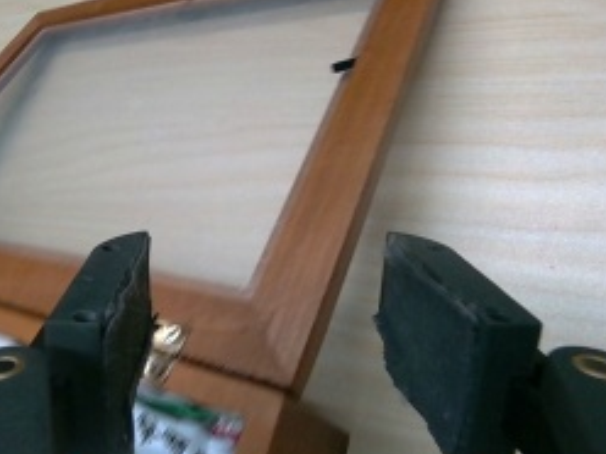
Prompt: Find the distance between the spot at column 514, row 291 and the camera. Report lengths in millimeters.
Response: approximately 157mm

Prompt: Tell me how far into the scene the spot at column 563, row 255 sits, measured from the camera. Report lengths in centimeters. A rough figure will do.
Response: approximately 16cm

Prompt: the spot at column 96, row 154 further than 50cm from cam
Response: no

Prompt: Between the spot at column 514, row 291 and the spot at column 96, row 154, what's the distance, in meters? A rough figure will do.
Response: approximately 0.20m

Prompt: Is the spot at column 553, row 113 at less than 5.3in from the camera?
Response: no

